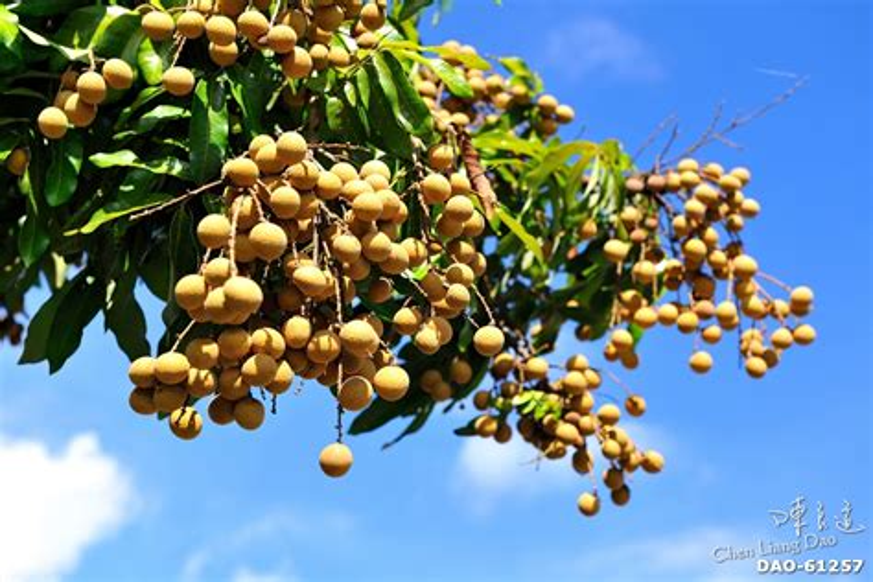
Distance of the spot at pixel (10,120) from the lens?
1.49 meters

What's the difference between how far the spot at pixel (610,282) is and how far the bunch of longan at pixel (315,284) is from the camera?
0.78 meters

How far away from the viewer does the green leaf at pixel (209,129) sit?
1.39 meters

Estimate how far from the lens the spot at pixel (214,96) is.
1.41 meters

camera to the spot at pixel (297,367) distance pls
1.26 meters

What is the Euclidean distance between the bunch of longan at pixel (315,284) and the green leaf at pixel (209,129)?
0.21 meters

